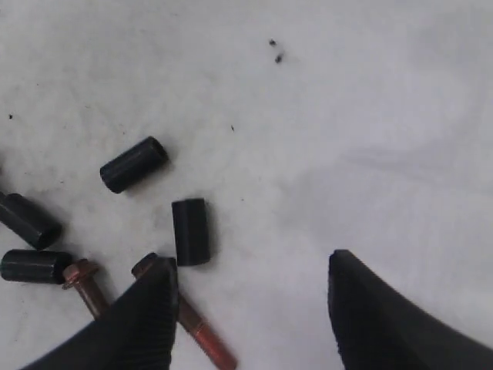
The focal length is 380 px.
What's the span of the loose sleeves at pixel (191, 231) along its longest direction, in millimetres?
Around 33 millimetres

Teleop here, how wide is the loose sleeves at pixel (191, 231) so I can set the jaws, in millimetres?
Around 18 millimetres

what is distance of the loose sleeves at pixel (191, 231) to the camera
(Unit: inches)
Around 7.6 inches

